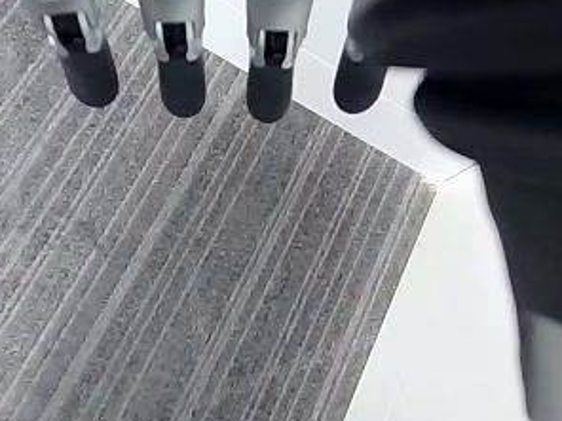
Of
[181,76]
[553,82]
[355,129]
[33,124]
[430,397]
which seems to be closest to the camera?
[553,82]

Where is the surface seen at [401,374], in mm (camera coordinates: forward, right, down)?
(573, 116, 155)

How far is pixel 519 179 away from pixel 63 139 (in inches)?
24.04

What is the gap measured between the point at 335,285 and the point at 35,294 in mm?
322

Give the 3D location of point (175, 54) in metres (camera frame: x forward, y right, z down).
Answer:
(0.208, -0.039, -0.058)

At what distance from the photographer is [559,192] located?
0.074 m

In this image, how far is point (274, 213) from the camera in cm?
66.9

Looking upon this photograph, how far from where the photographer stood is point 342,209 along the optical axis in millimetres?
692

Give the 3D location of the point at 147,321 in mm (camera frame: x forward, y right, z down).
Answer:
(610, -140, 113)

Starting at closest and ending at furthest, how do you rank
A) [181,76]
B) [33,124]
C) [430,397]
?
[181,76]
[430,397]
[33,124]

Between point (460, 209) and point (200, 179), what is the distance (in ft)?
0.949

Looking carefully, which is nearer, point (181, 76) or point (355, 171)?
point (181, 76)

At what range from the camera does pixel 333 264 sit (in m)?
0.676

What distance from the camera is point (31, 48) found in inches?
24.71

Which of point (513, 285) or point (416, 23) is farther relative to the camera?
point (513, 285)

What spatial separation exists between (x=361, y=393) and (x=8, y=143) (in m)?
0.462

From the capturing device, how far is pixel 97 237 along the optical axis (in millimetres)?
612

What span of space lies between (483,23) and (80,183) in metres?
0.600

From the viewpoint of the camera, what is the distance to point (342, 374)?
653mm

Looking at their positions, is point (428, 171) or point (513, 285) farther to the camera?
point (428, 171)

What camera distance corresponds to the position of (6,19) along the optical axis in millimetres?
625

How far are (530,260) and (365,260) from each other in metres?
0.606

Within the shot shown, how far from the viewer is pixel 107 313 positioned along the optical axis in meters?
0.602
